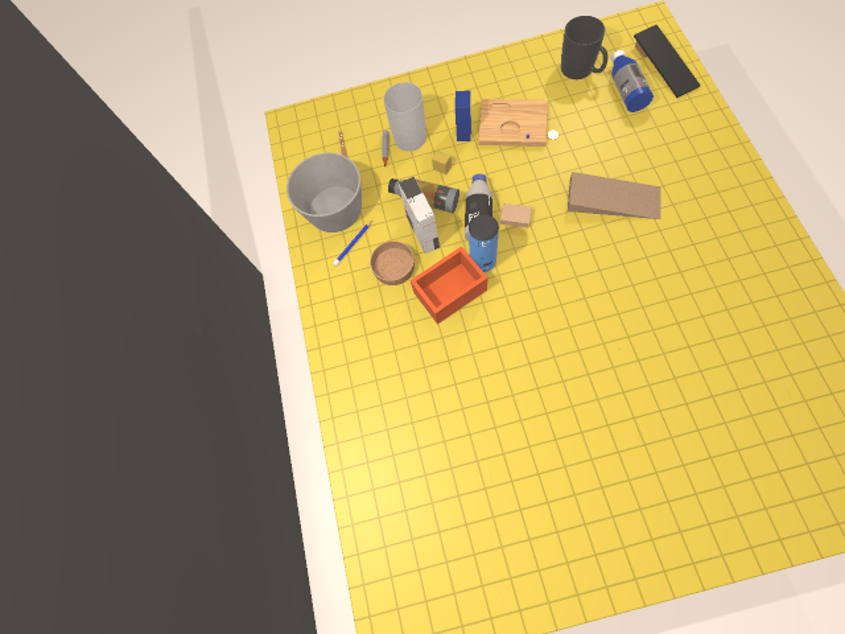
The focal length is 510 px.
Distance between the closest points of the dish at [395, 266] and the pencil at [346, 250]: 0.05 metres
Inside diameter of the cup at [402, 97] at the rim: 0.08 metres
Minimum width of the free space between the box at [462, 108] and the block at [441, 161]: 0.06 metres
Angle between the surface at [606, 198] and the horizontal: 9 deg
